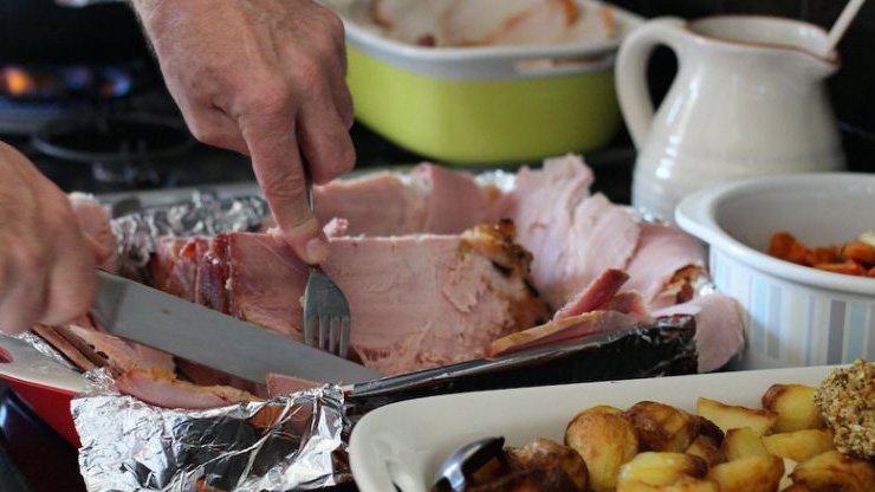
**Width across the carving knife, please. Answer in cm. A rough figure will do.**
3 cm, roughly.

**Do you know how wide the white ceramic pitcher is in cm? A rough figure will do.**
Around 15 cm across.

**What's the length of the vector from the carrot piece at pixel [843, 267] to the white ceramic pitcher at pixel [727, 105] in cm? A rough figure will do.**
My estimate is 19 cm.

